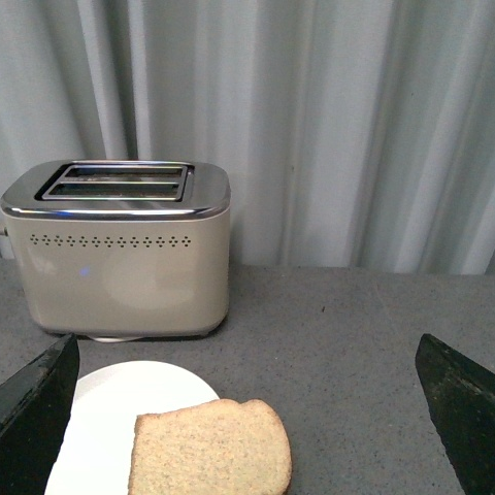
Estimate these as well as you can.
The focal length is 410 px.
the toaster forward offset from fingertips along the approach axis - 12.0 inches
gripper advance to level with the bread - 5.8 inches
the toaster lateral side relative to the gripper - left
